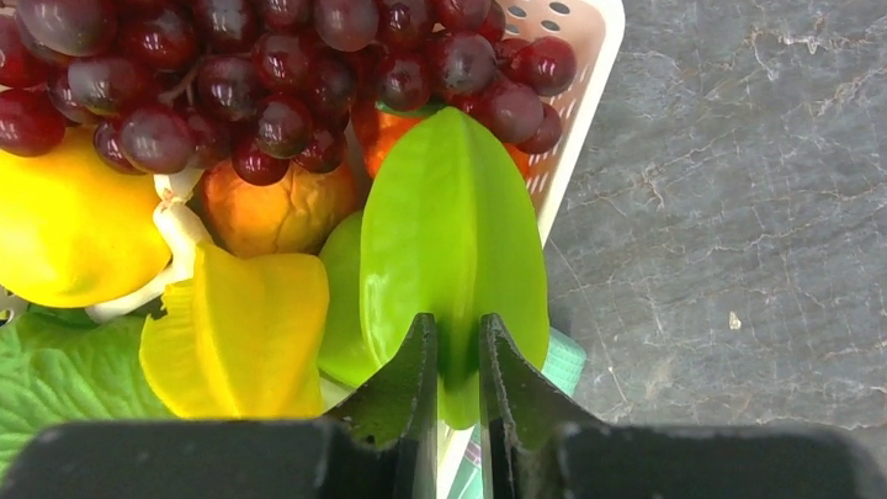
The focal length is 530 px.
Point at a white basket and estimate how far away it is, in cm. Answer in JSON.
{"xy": [588, 15], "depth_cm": 19.1}
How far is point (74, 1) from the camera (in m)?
0.136
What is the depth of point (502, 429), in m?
0.073
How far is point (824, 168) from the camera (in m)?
0.279
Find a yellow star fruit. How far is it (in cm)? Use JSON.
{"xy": [243, 335], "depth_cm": 15.1}
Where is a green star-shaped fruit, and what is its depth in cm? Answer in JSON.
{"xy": [452, 224], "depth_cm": 14.8}
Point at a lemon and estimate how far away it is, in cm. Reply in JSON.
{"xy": [58, 237], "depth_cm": 17.1}
